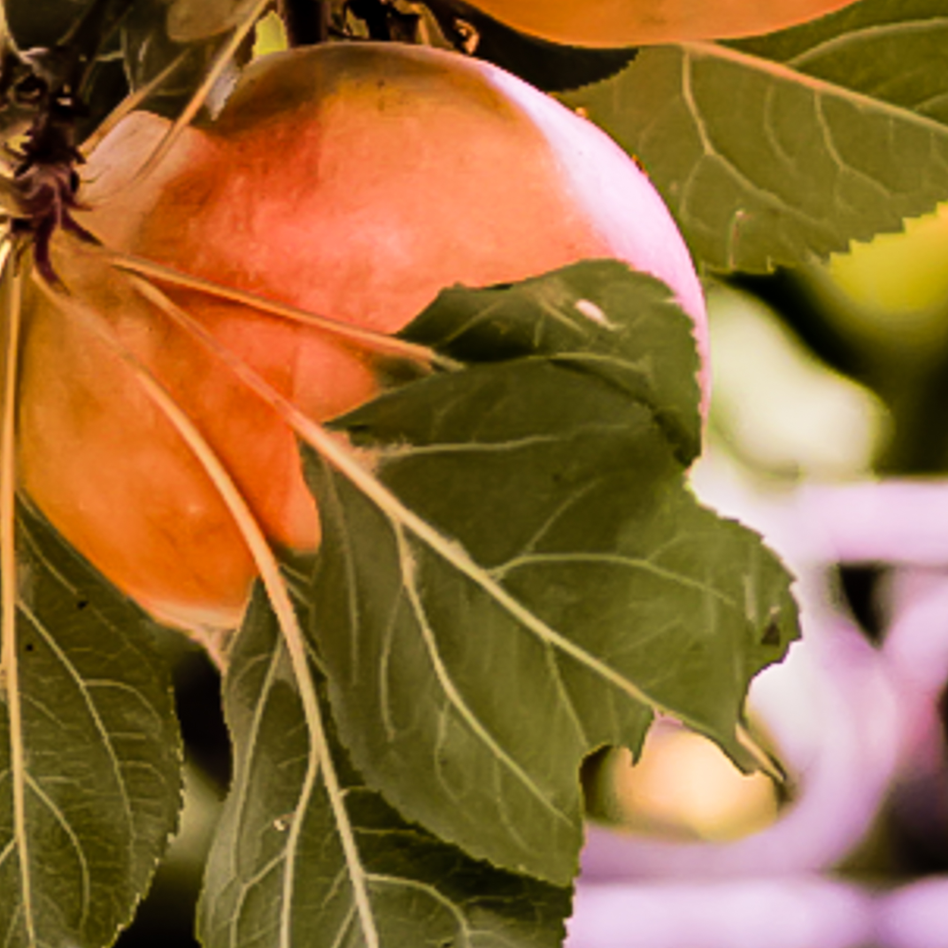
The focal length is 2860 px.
The orange apple at column 288, row 245 has a depth from the camera of 12.2 inches.
The longest visible dimension of the orange apple at column 288, row 245 is 2.8 inches.
